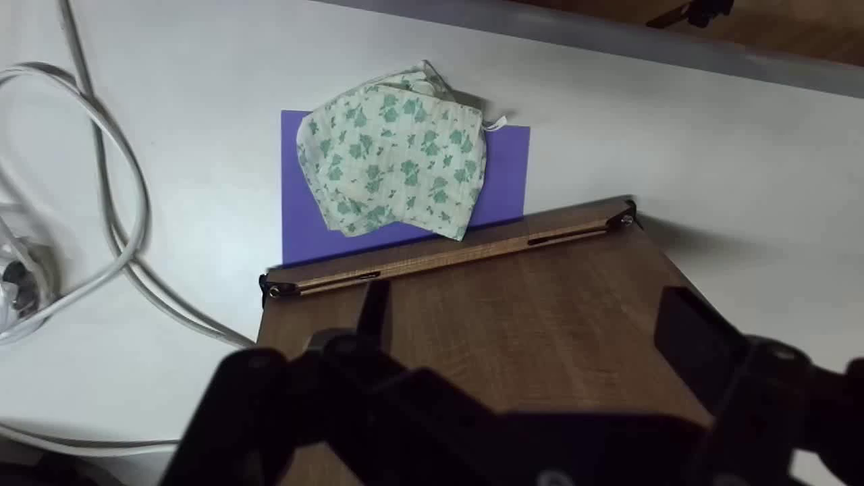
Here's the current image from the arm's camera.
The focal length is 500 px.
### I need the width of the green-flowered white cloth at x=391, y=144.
about 18.9 cm

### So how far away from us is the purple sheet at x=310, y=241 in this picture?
about 53.2 cm

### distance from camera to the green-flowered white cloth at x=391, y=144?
about 48.8 cm

